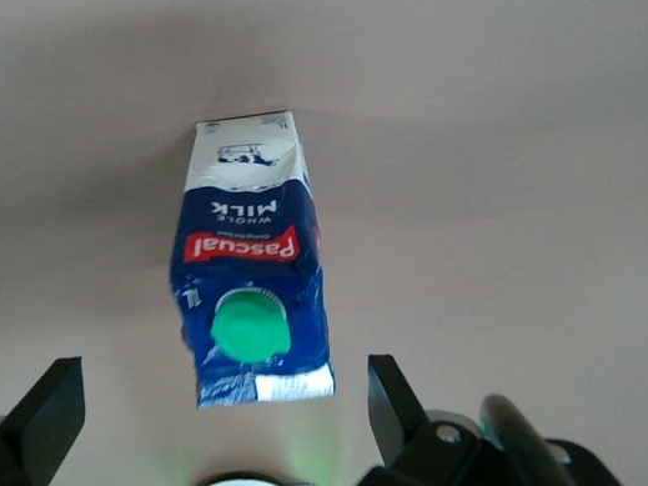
> Width across the milk, please. (Unit: centimeters) Tell me briefly.
I'd put it at 7.2 cm.
